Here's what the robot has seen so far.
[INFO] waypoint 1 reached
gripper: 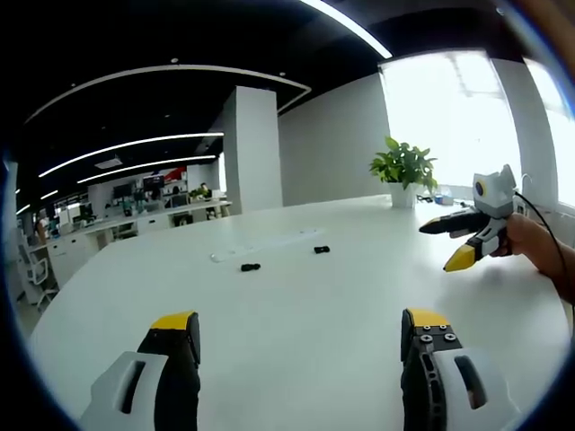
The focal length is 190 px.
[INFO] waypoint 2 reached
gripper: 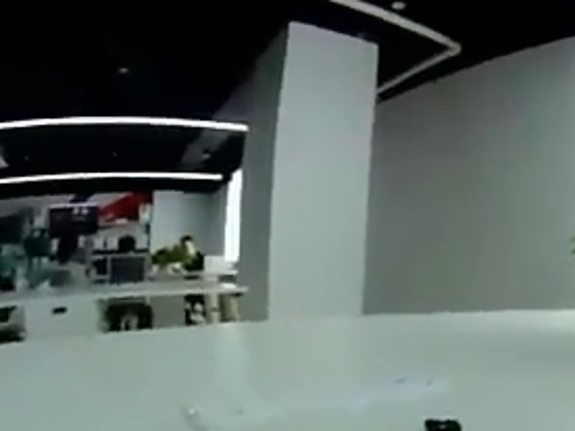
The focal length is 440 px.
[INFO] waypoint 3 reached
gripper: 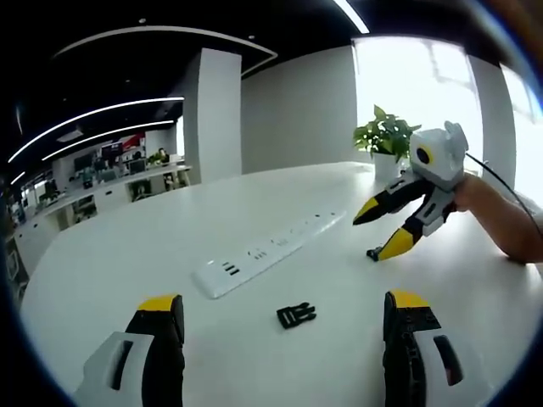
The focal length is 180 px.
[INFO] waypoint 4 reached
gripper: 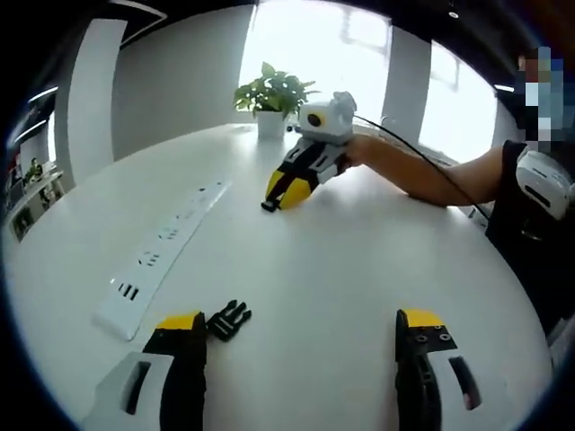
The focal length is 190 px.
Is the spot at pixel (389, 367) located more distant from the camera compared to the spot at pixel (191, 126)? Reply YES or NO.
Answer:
NO.
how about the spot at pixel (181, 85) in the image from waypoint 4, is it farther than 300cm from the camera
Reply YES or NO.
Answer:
NO.
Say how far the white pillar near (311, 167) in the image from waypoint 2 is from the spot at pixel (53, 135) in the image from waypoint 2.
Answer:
Roughly 376.2cm.
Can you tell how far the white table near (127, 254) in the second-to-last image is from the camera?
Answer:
21.2cm from the camera.
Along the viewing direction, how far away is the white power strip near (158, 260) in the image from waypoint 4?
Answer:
About 15.3cm from the camera.
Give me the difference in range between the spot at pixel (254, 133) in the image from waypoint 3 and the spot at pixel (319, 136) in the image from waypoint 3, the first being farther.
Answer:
73.9cm more distance.
